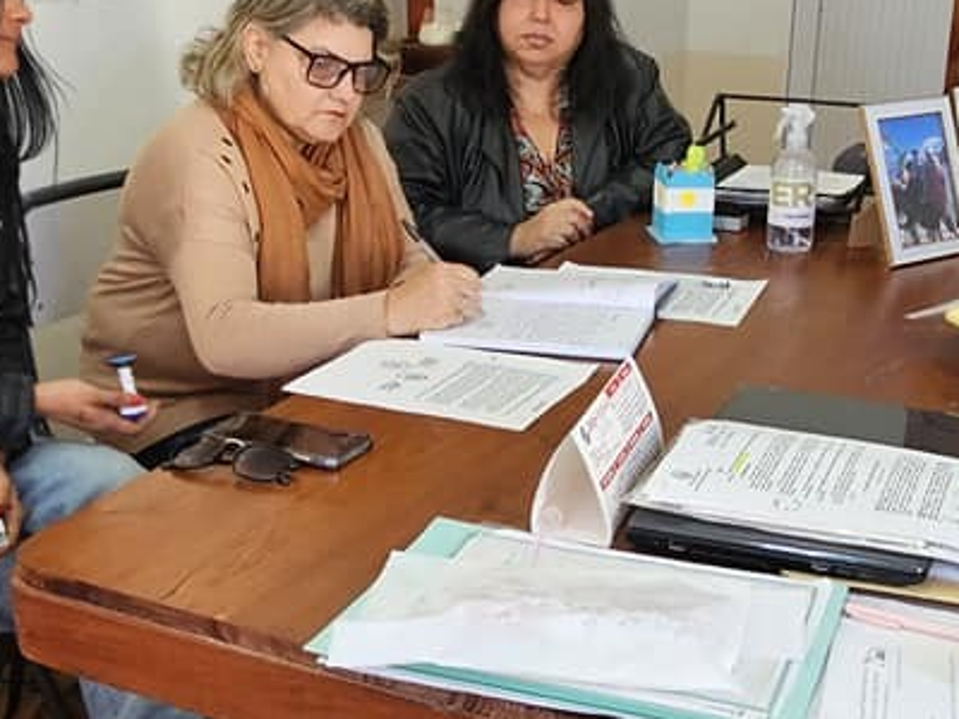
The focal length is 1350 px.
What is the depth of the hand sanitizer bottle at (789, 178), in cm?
202.5
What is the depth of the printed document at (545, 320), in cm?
161.0
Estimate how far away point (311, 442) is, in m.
1.199
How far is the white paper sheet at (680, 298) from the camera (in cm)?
172.8
